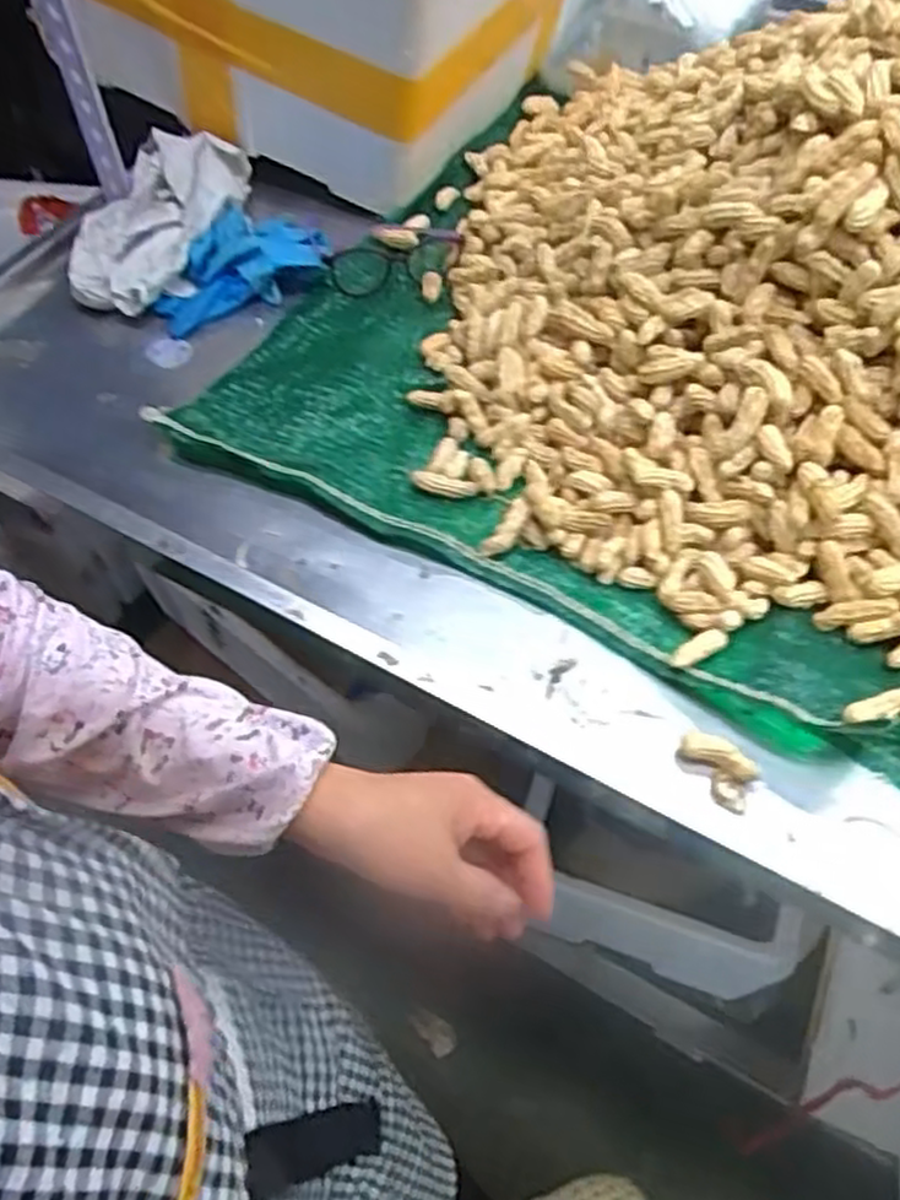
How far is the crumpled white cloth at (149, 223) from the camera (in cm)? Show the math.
Edge pixels: (215, 137), (92, 310)
True span ≈ 20.3 cm
Apparent span = √((215 - 92)² + (310 - 137)²) = 212 px
Focal length ≈ 880 px
Distance from the camera = focal length · true span / apparent span = 880 · 20.3 / 212 = 84.3 cm
